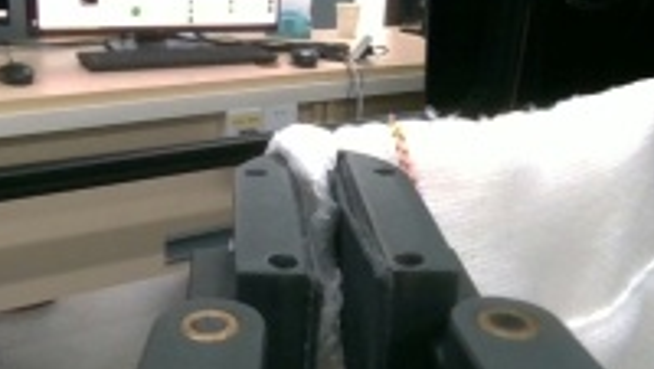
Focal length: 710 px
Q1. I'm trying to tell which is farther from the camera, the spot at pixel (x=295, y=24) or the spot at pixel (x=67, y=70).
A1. spot at pixel (x=295, y=24)

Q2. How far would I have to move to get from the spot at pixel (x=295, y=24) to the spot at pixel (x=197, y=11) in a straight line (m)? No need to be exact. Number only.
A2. 0.3

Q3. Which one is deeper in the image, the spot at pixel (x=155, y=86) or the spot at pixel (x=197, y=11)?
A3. spot at pixel (x=197, y=11)

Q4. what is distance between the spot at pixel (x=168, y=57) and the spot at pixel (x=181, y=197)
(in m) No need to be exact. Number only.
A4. 0.3

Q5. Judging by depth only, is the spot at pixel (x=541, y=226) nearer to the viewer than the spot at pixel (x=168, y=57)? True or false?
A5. True.

